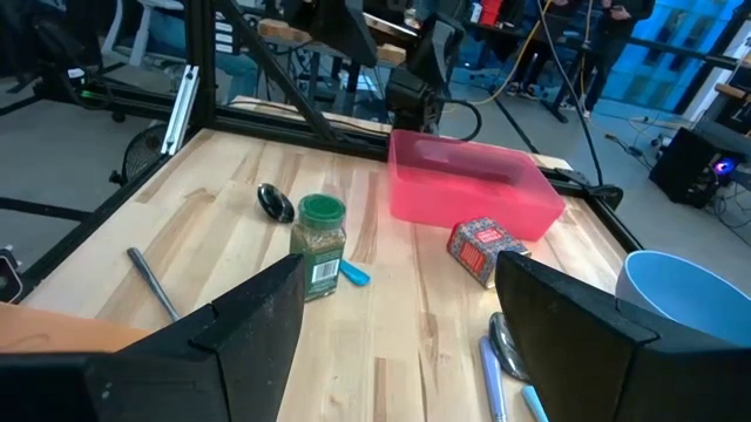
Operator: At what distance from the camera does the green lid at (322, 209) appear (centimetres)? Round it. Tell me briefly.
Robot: Approximately 36 cm.
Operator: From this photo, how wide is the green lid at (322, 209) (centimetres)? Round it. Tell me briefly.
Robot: It's about 4 cm across.
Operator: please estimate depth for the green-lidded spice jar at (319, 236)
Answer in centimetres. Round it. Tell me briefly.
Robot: Roughly 35 cm from the viewpoint.
